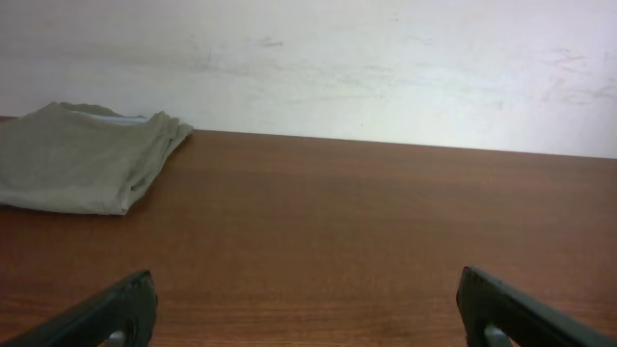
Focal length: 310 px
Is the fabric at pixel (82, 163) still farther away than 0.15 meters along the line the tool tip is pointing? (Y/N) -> Y
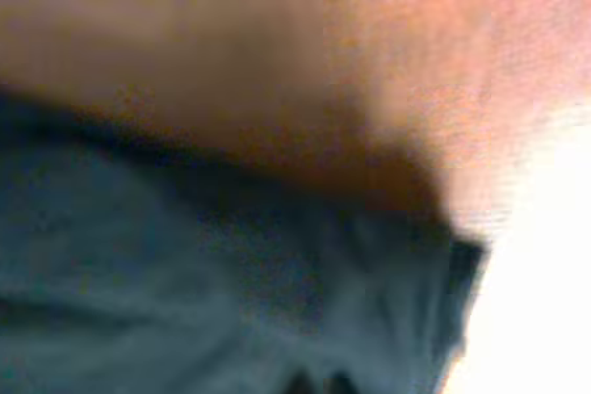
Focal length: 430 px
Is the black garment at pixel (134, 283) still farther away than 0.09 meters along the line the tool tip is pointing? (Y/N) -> N
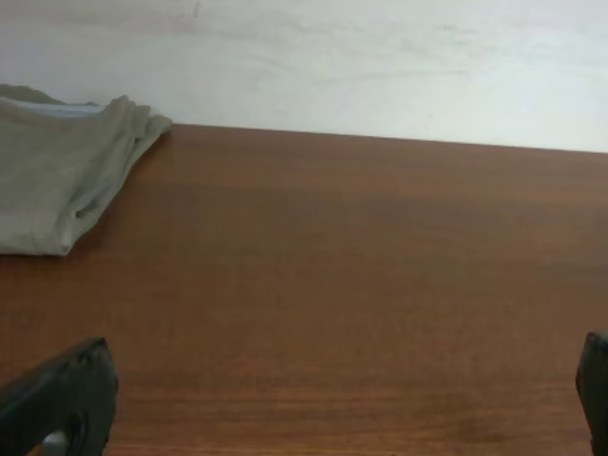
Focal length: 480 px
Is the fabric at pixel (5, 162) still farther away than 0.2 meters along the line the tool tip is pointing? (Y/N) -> Y
